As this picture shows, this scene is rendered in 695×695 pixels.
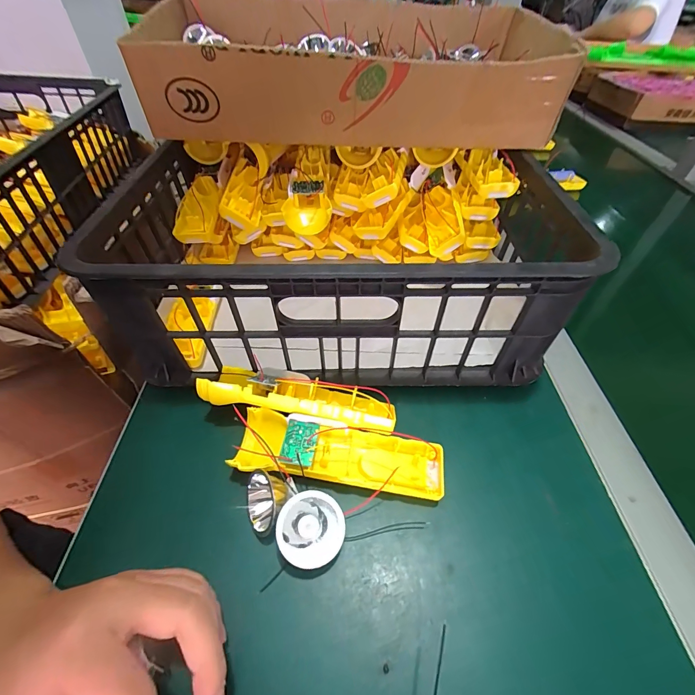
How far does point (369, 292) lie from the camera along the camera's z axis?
0.25 meters

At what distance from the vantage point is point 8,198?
15.40 inches

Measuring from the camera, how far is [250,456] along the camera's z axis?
0.26 metres

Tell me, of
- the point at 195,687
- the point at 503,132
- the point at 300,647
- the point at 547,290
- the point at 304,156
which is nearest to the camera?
the point at 195,687

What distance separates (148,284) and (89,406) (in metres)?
0.34

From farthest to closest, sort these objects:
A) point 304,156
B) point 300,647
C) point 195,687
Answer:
point 304,156 → point 300,647 → point 195,687

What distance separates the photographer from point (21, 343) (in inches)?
13.82

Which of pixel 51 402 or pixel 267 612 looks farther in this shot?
pixel 51 402

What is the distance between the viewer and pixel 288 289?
25.1 cm

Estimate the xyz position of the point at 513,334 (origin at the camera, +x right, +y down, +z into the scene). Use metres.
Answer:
(0.139, -0.011, 0.288)

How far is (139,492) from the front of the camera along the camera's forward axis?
0.28 m

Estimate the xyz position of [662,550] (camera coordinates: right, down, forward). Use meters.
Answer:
(0.228, 0.148, 0.250)

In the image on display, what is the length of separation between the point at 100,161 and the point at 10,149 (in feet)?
0.46

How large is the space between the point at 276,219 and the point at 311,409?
233 mm

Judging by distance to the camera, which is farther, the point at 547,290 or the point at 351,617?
the point at 547,290

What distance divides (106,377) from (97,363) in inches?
0.87

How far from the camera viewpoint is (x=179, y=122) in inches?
13.24

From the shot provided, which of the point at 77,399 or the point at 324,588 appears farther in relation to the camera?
the point at 77,399

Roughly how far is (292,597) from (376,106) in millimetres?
409

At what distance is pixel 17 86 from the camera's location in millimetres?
613

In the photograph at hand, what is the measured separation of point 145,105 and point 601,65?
1142mm

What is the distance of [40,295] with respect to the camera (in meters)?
0.43

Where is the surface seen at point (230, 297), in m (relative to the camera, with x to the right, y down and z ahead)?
(-0.088, -0.037, 0.259)
